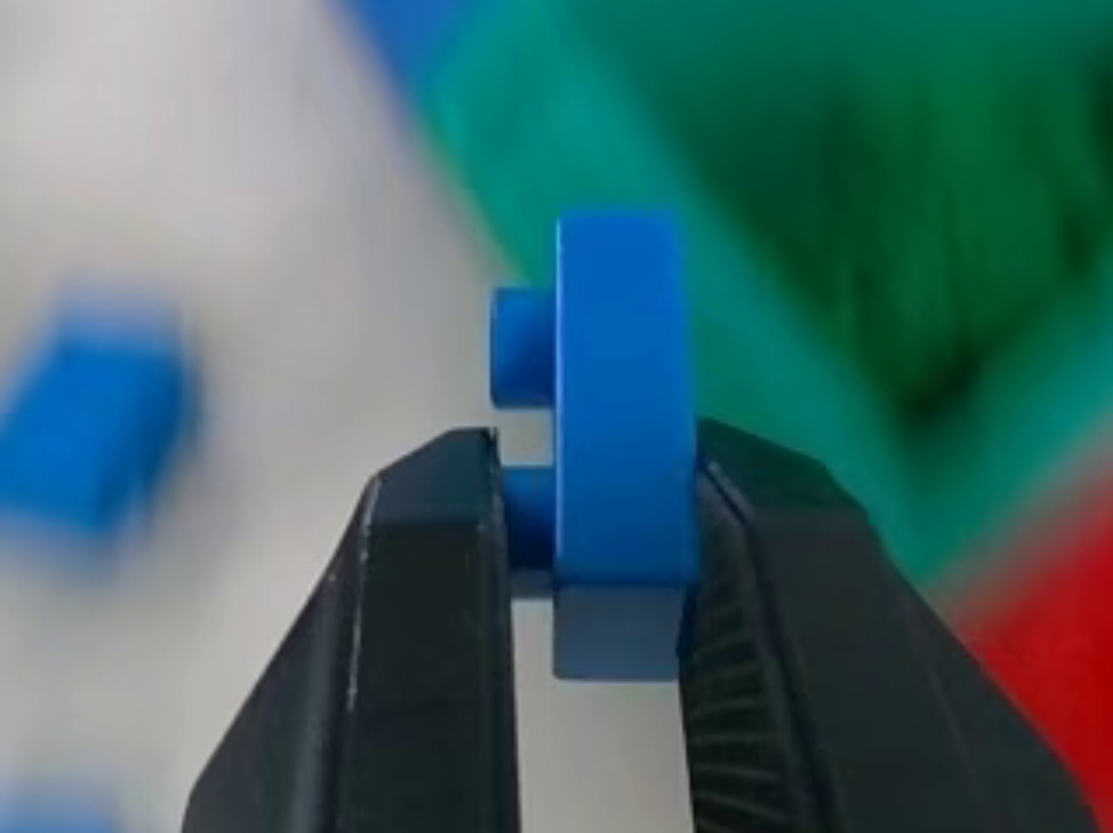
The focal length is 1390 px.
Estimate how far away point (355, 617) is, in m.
0.070
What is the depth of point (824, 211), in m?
0.221
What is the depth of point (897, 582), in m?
0.073
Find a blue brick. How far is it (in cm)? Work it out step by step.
Pixel: (610, 428)
Edges: (588, 211), (599, 680)
Size in pixels = √((599 - 588)² + (680 - 211)²) = 469 px
Physical size ≈ 3.2 cm
Distance from the camera = focal length · physical size / size in pixels = 1390 · 3.2 / 469 = 9.5 cm
